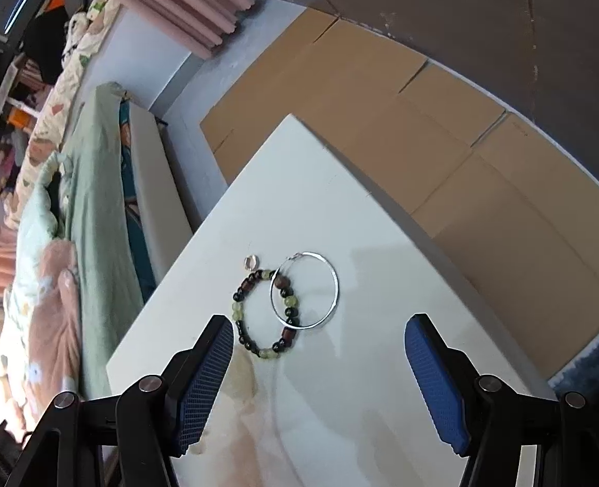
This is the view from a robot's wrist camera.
The spot at (247, 18) has a depth from the camera of 129 centimeters.
The real-world distance between the spot at (229, 211) and the spot at (110, 57) is approximately 149 centimeters.
Along the camera's viewing axis, the spot at (110, 57) is 114 centimeters out.
Comparing the spot at (229, 211) and the spot at (107, 184), the more distant object is the spot at (107, 184).
The spot at (324, 376) is at a depth of 19 centimeters.
The distance from the camera to the spot at (589, 240) is 39 centimeters.
The distance from the camera to the spot at (377, 288) is 18 centimeters.
